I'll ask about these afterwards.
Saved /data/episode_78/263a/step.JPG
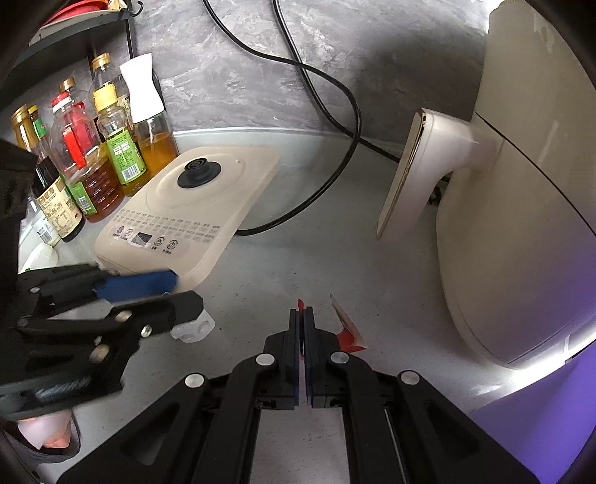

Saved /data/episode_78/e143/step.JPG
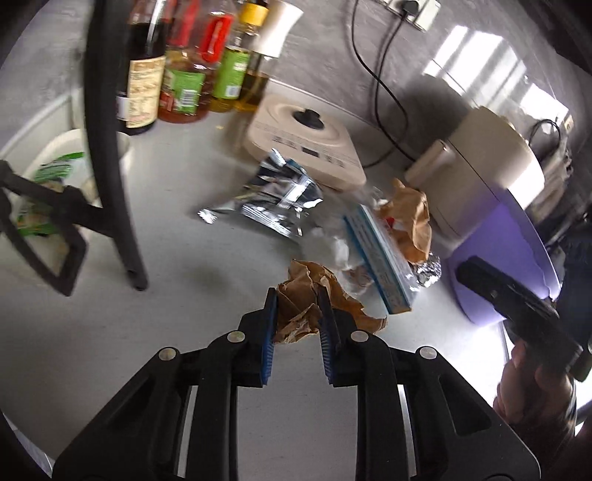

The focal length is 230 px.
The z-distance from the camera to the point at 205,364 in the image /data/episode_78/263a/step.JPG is 0.14 m.
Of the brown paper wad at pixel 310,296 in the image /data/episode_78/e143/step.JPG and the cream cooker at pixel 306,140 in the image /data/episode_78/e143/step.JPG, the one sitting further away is the cream cooker.
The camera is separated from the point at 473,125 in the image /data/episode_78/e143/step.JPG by 0.29 m.
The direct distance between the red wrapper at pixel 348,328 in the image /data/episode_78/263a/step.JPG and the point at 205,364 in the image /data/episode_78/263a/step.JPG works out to 0.10 m.
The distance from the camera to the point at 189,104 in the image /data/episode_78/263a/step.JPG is 0.27 m.
